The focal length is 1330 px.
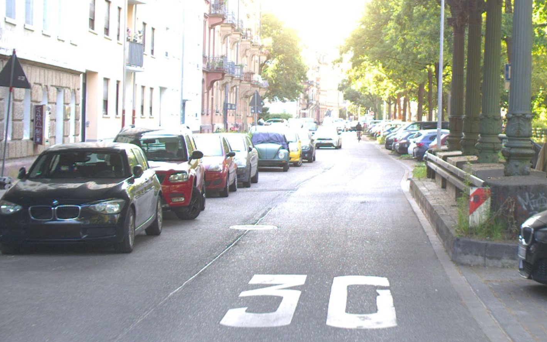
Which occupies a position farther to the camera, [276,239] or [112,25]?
[112,25]

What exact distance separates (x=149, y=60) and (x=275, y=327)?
138 feet

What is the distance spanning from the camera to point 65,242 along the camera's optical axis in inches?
668

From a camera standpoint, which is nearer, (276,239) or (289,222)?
(276,239)

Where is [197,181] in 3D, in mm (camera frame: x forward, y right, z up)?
(22996, -1324, -183)

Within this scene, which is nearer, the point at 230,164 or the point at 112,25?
the point at 230,164

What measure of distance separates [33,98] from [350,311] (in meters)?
21.8

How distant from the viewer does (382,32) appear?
78.4 m

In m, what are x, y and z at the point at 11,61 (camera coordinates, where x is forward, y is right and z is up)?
(30.27, -5.97, 2.47)

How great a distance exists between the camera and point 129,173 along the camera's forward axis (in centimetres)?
2003

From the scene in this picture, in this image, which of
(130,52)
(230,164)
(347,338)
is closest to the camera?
(347,338)

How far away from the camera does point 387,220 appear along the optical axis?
23.3 m

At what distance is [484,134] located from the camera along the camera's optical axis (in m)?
26.3

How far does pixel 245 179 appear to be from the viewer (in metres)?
33.0

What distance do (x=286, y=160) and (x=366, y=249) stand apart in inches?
1132

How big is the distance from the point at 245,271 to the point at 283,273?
456 mm

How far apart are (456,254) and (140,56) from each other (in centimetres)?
3551

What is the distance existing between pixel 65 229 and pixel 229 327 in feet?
20.1

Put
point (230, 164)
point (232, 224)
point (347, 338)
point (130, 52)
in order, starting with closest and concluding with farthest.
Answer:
point (347, 338) < point (232, 224) < point (230, 164) < point (130, 52)

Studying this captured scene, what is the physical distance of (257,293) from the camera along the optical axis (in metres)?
13.5

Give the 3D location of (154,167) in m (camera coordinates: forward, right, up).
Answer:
(19.81, -1.78, 0.05)

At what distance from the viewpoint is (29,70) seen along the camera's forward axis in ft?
94.8

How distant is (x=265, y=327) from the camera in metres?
11.1
